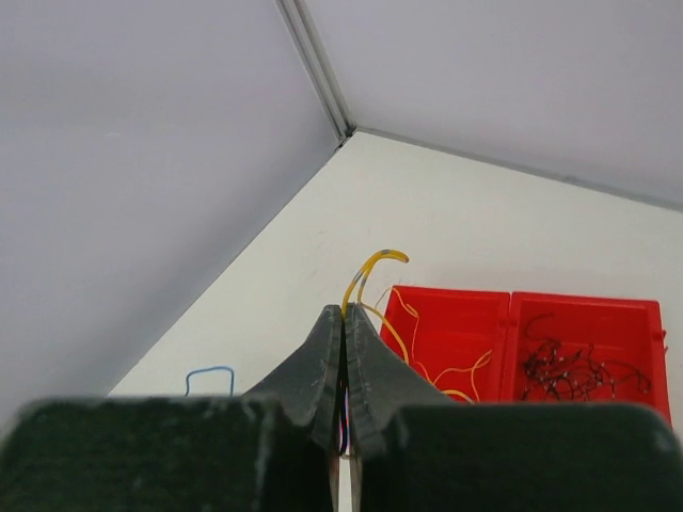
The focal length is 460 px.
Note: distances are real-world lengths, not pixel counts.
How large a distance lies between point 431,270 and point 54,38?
1.666 ft

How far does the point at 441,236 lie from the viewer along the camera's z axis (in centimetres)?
61.0

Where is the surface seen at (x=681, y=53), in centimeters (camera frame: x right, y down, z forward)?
(30.9, -18.4, 41.1)

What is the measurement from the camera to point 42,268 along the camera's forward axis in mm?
584

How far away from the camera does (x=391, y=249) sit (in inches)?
24.67

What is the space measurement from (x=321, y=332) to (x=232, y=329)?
547 millimetres

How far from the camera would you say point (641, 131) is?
1.609 feet

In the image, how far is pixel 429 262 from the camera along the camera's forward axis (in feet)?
1.93

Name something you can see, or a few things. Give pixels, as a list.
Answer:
- yellow cable [375, 258]

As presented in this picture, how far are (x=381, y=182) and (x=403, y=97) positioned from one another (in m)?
0.13

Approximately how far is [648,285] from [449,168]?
12.20 inches

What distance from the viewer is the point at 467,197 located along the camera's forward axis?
636 millimetres

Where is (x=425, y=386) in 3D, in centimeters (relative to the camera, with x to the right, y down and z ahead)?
(1.5, 2.3, 8.1)

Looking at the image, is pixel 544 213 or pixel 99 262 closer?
pixel 544 213

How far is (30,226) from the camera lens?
559 millimetres

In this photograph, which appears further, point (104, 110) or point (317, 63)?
point (317, 63)

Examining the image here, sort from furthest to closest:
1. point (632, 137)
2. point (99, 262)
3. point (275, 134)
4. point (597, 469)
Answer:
point (275, 134), point (99, 262), point (632, 137), point (597, 469)

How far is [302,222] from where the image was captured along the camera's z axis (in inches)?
28.48
